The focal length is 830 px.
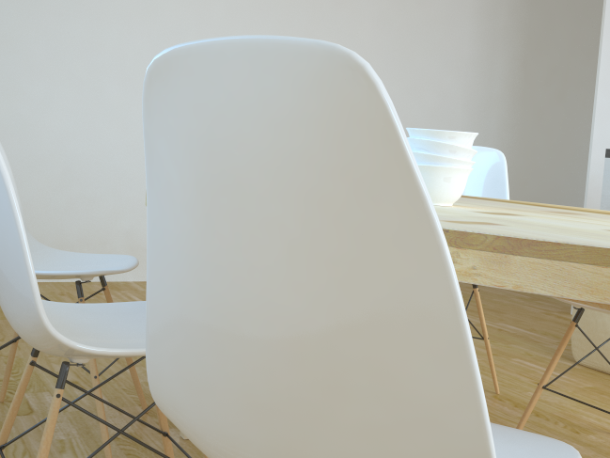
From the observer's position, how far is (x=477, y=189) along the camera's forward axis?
121 inches

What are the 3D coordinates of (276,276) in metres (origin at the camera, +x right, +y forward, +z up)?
(-0.02, 0.73, -0.04)

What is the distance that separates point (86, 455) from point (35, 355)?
67 cm

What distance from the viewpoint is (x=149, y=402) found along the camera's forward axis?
2667mm

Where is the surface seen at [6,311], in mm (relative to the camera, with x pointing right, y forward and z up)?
(-504, 1433, -140)

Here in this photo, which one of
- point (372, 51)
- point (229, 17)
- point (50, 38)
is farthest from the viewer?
point (372, 51)

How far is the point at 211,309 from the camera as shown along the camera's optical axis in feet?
2.62

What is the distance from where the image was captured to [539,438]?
1032 millimetres

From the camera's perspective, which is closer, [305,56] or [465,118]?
[305,56]

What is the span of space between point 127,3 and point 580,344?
3.12 m

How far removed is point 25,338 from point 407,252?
927mm

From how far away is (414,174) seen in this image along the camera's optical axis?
64 centimetres

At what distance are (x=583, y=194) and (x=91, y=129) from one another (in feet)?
13.0

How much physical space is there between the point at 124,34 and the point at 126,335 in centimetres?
358

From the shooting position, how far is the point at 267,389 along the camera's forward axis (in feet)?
2.55

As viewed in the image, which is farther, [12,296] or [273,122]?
[12,296]

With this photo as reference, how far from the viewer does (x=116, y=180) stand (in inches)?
193

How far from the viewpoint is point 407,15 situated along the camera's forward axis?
18.7ft

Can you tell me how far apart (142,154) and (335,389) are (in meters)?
4.38

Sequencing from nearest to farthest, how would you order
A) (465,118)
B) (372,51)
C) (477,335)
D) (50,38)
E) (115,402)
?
1. (115,402)
2. (477,335)
3. (50,38)
4. (372,51)
5. (465,118)

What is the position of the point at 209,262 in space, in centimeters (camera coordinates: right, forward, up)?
(-9, 78, -3)

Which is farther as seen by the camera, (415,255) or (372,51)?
(372,51)

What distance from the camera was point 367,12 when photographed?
5.56 meters
